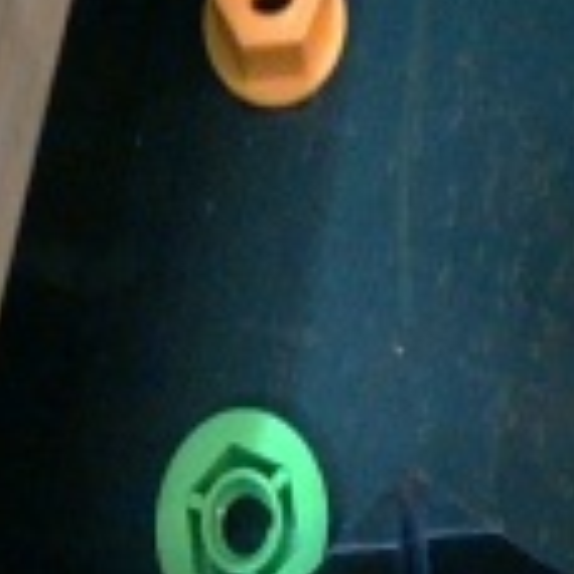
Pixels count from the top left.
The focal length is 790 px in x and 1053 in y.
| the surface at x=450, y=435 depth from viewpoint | 170 millimetres |
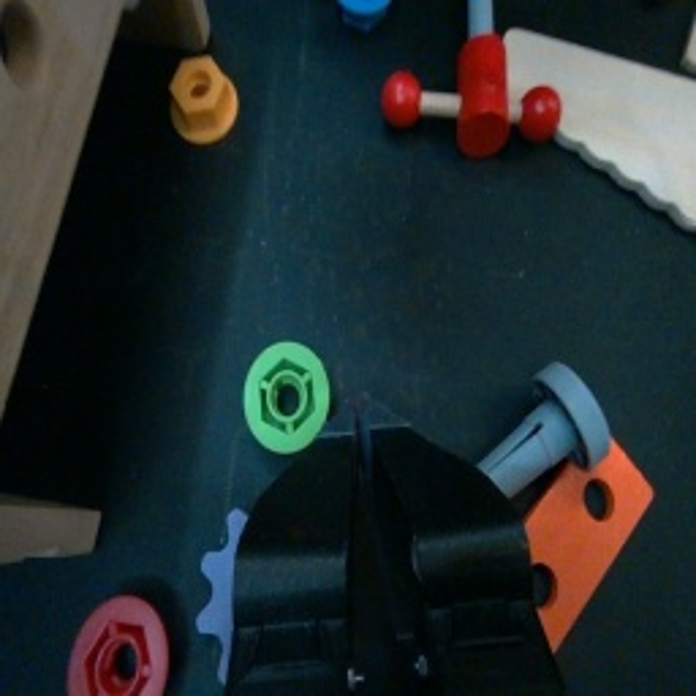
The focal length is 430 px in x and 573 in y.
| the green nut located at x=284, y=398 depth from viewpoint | 183 millimetres |
